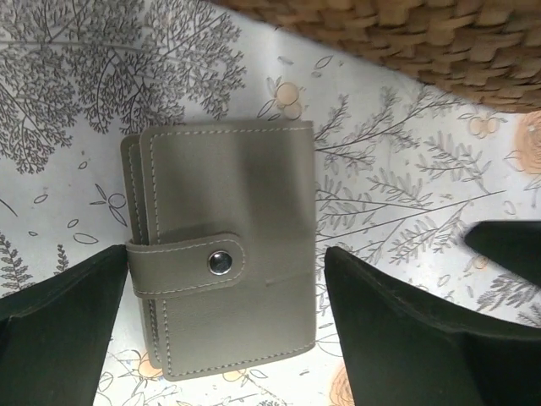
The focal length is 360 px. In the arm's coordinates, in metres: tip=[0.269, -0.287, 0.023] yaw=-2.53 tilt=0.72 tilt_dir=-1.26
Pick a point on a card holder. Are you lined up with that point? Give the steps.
Card holder: at (221, 177)
Going straight down, the gripper lands at: (226, 252)
Error right in the image ≈ -0.003 m
Error up in the image ≈ 0.032 m
Image right, in the arm's axes = (cos(yaw), sin(yaw)) = (cos(-2.53), sin(-2.53)) = (-0.819, -0.574)
Image up, in the arm's axes = (-sin(yaw), cos(yaw)) = (0.574, -0.819)
Move = error right × image right + error up × image up = -0.003 × (-0.819, -0.574) + 0.032 × (0.574, -0.819) = (0.021, -0.024) m
Goal = tip + move = (0.269, -0.287) + (0.021, -0.024) = (0.290, -0.311) m
Length of the move = √(0.021² + (-0.024)²) = 0.032 m
Lined up (within 0.02 m)? 0.032 ≥ 0.02, so no
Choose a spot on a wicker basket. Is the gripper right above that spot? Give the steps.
Wicker basket: at (500, 50)
Going straight down, the gripper lands at: (226, 252)
Error right in the image ≈ 0.084 m
Error up in the image ≈ 0.076 m
Image right, in the arm's axes = (cos(yaw), sin(yaw)) = (cos(-2.53), sin(-2.53)) = (-0.819, -0.574)
Image up, in the arm's axes = (-sin(yaw), cos(yaw)) = (0.574, -0.819)
Move = error right × image right + error up × image up = 0.084 × (-0.819, -0.574) + 0.076 × (0.574, -0.819) = (-0.025, -0.110) m
Goal = tip + move = (0.269, -0.287) + (-0.025, -0.110) = (0.244, -0.397) m
Length of the move = √((-0.025)² + (-0.110)²) = 0.113 m
Lined up (within 0.02 m)? 0.113 ≥ 0.02, so no
